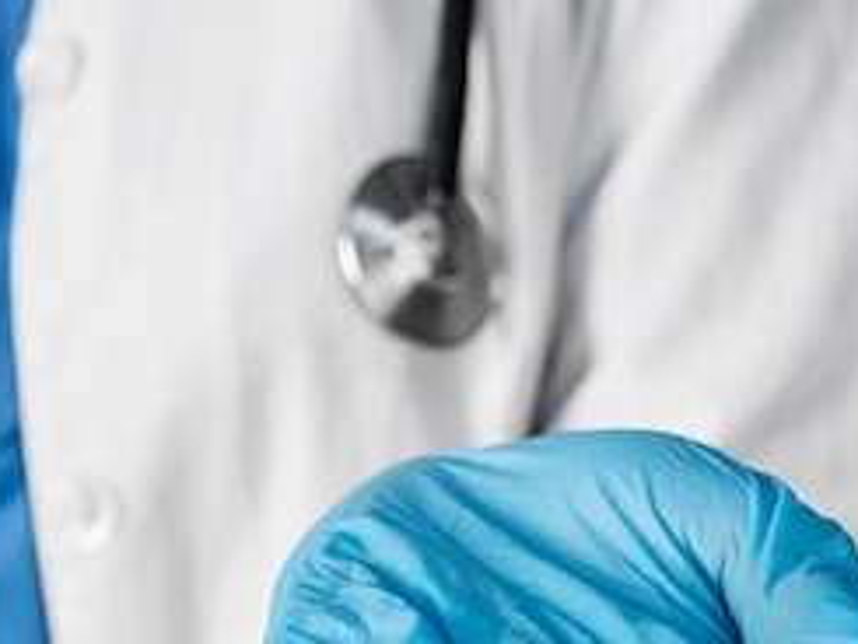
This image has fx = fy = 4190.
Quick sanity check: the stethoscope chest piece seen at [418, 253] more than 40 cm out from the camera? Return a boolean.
true
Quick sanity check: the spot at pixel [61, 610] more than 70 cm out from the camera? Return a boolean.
true
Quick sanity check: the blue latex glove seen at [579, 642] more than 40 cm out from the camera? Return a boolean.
true
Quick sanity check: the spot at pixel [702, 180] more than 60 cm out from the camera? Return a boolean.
true
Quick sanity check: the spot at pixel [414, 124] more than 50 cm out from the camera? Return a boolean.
true
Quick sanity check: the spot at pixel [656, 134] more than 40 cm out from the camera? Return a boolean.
true
